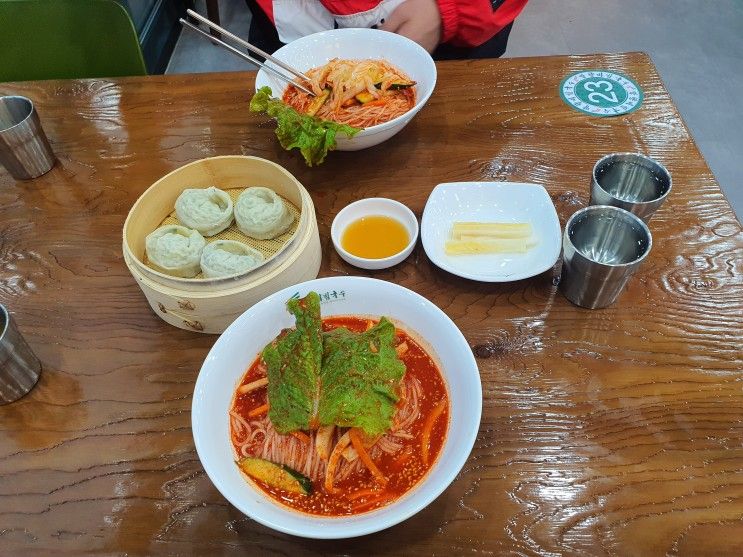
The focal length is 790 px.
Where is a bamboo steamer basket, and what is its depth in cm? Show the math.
Location: (220, 291)
Opposite edges: (138, 283), (312, 203)
Size in the image = sqrt((312 - 138)^2 + (283 - 203)^2) = 192 px
Real size ≈ 16.5 cm
Depth = focal length * real size / size in the image = 790 * 16.5 / 192 = 67.9 cm
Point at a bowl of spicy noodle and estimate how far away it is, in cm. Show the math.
Location: (337, 407)
Opposite edges: (197, 447), (475, 367)
Size in the image = sqrt((475 - 197)^2 + (447 - 367)^2) = 289 px
Real size ≈ 21.4 cm
Depth = focal length * real size / size in the image = 790 * 21.4 / 289 = 58.5 cm
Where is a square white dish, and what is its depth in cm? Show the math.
Location: (491, 211)
Opposite edges: (422, 220), (561, 236)
Size in the image = sqrt((561 - 422)^2 + (236 - 220)^2) = 140 px
Real size ≈ 13.3 cm
Depth = focal length * real size / size in the image = 790 * 13.3 / 140 = 75.0 cm
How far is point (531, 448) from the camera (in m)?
0.608
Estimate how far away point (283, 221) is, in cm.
74.0
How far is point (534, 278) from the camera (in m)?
0.714
